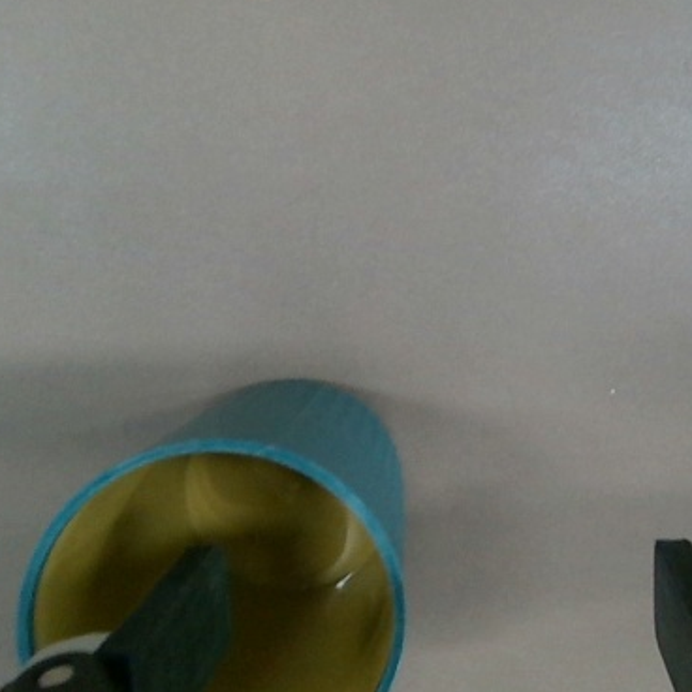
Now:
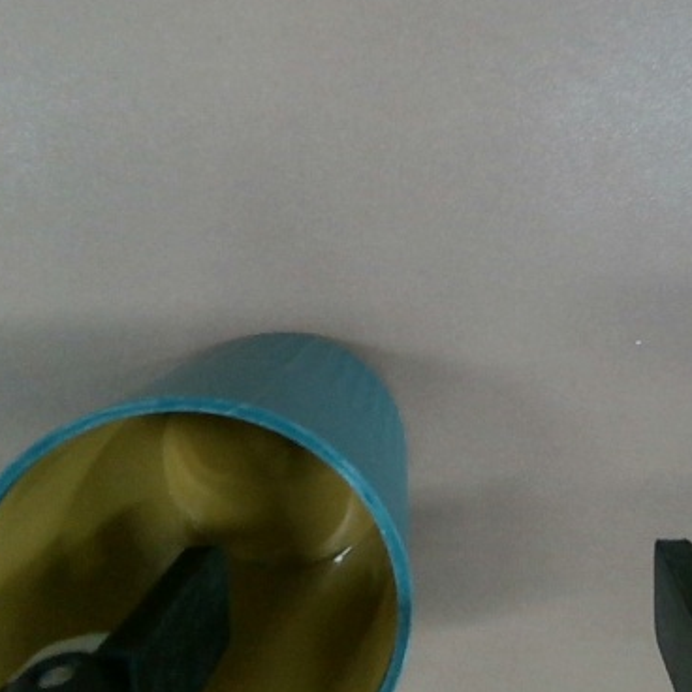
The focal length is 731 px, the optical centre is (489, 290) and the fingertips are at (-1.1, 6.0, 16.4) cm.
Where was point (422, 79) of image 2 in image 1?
[422, 157]
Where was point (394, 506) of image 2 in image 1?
[393, 533]
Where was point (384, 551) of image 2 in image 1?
[382, 573]
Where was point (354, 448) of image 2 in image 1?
[360, 483]
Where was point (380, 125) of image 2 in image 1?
[385, 196]
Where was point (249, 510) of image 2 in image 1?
[261, 539]
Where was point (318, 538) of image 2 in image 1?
[323, 565]
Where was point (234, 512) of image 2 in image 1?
[248, 541]
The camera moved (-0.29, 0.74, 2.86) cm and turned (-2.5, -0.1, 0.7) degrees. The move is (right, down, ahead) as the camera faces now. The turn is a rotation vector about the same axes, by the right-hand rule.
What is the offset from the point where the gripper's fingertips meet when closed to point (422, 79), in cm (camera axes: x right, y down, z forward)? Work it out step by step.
In image 1: (422, 157)
Lens distortion: small
Corrected for the turn = (422, 157) rotated by (2.5, 0.1, -0.7) degrees = (421, 125)
Disparity in y = 125 - 79 = 46 px
Pixels from centre = 125 - 290 = -165 px
Depth = (focal length * move down - pixels from centre * move ahead) / disparity = (731 * 0.74 - (-165) * 2.86) / 46 = (540.94 - (-471.9)) / 46 = 1012.84 / 46 = 22.0 cm
Right of the camera = (x - centre x) * depth / focal length = (422 - 489) * 22.0 / 731 = -2.0 cm
Down from the camera = (y - centre y) * depth / focal length = (79 - 290) * 22.0 / 731 = -6.4 cm
Offset = (right, down, depth) - fingertips = (-2.0, -6.4, 22.0) - (-1.1, 6.0, 16.4) = (-0.9, -12.4, 5.6) cm
Would closing now pinch that exact spot? no
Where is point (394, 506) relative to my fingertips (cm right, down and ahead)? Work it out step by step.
In image 1: (393, 533)
Lens distortion: small
Corrected for the turn = (393, 533) rotated by (2.5, 0.1, -0.7) degrees = (398, 499)
Disparity in y = 499 - 506 = -7 px, too small to triangulate
Depth by eye: about 15.3 cm
Right of the camera = (x - centre x) * depth / focal length = (394 - 489) * 15.3 / 731 = -2.0 cm
Down from the camera = (y - centre y) * depth / focal length = (506 - 290) * 15.3 / 731 = 4.5 cm
Offset = (right, down, depth) - fingertips = (-2.0, 4.5, 15.3) - (-1.1, 6.0, 16.4) = (-0.9, -1.5, -1.1) cm
Would closing now pinch that exact spot? maybe
